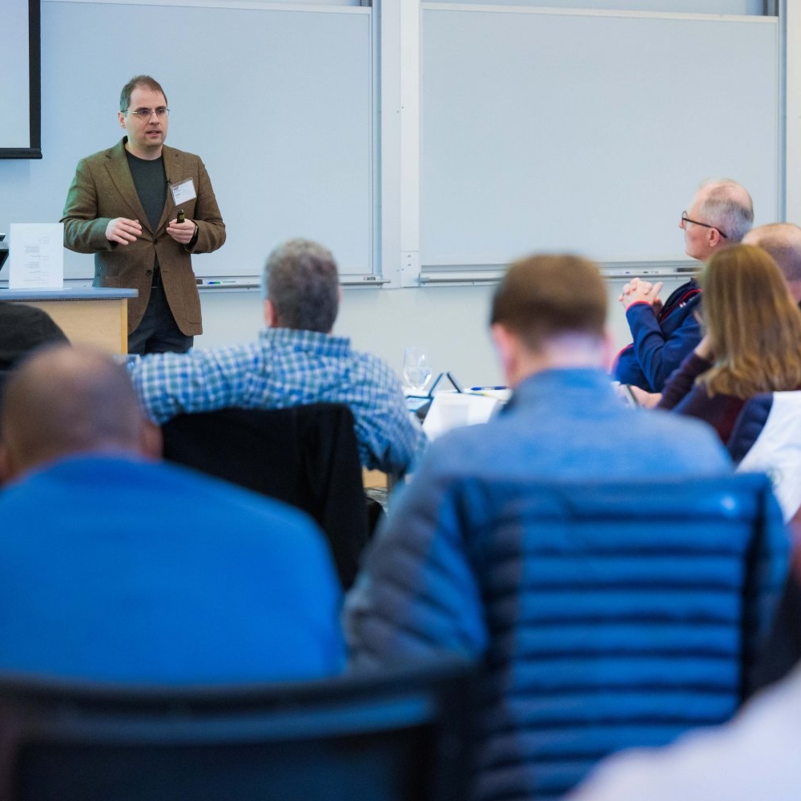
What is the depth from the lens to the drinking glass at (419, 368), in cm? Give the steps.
Edges: (416, 347), (416, 395)
Real size across the view ≈ 14.4 cm
Apparent size = 395 − 347 = 48 px
Focal length ≈ 2730 px
Depth = focal length × real size / apparent size = 2730 × 14.4 / 48 = 819.0 cm
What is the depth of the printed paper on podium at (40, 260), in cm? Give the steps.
Edges: (36, 223), (36, 289)
Real size across the view ≈ 23.8 cm
Apparent size = 289 − 223 = 66 px
Depth = focal length × real size / apparent size = 2730 × 23.8 / 66 = 984.5 cm
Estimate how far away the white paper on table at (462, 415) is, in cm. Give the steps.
Edges: (423, 427), (500, 399)
Real size across the view ≈ 21.2 cm
Apparent size = √((500 − 423)² + (427 − 399)²) = 82 px
Depth = focal length × real size / apparent size = 2730 × 21.2 / 82 = 705.8 cm
